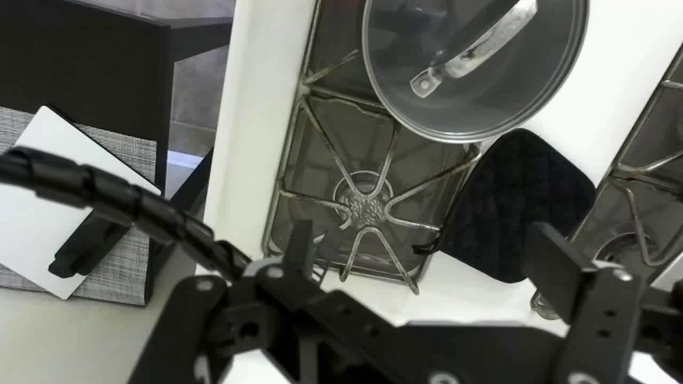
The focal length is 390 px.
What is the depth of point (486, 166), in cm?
44.9
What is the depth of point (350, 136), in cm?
45.1
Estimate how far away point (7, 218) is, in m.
0.628
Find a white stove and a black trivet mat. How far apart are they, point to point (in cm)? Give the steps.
White stove: at (256, 134), depth ≈ 43.3 cm
Black trivet mat: at (512, 202), depth ≈ 47.6 cm
Difference in the image plane ≈ 31.1 cm
Depth difference = 47.6 − 43.3 = 4.3 cm
Total distance = √(difference in the image plane² + depth difference²) = √(31.1² + 4.3²) = 31.4 cm
